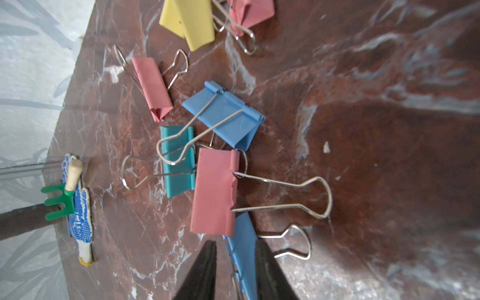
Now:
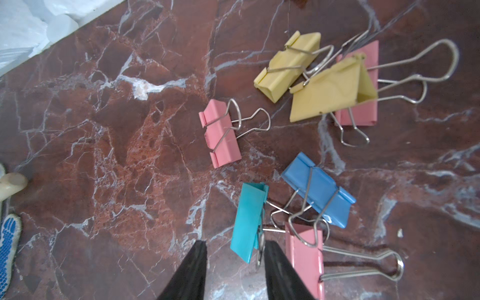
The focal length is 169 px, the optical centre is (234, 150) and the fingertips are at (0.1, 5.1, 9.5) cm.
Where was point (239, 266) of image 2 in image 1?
[189, 208]
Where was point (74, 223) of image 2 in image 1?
[106, 188]
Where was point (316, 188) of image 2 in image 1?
[217, 114]
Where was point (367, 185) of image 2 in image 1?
[281, 96]
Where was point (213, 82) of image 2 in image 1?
[147, 43]
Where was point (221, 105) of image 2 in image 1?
[145, 60]
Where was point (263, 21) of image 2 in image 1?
out of view
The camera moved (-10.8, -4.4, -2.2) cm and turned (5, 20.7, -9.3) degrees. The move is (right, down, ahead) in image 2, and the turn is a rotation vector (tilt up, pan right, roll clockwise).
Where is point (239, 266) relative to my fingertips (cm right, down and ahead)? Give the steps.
Match in image 1: (189, 208)
Lens distortion: small
Corrected for the turn = (189, 208) rotated by (-5, -20.7, 9.3) degrees = (96, 223)
Parallax in x = 96 - 239 = -143 px
Pixels from centre = 96 - 234 = -138 px
Depth = (focal length * move right - pixels from centre * move ahead) / parallax = (169 * (-10.8) - (-138) * (-2.2)) / (-143) = (-1825.2 - 303.6) / (-143) = -2128.8 / (-143) = 14.9 cm
Right of the camera: about 0.5 cm
Down from the camera: about 9.5 cm
From the fingertips = (right, down, depth) - fingertips = (0.5, 9.5, 14.9) - (0.1, 5.1, 9.5) = (0.4, 4.4, 5.4) cm
Is that point where the fingertips would close? no
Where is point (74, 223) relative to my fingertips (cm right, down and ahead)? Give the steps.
Match in image 1: (106, 188)
Lens distortion: small
Corrected for the turn = (106, 188) rotated by (-5, -20.7, 9.3) degrees = (-51, 188)
Parallax in x = -51 - 74 = -125 px
Pixels from centre = -51 - 234 = -285 px
Depth = (focal length * move right - pixels from centre * move ahead) / parallax = (169 * (-10.8) - (-285) * (-2.2)) / (-125) = (-1825.2 - 627) / (-125) = -2452.2 / (-125) = 19.6 cm
Right of the camera: about -18.6 cm
Down from the camera: about 7.9 cm
From the fingertips = (right, down, depth) - fingertips = (-18.6, 7.9, 19.6) - (0.1, 5.1, 9.5) = (-18.7, 2.8, 10.1) cm
Is that point where the fingertips would close? no
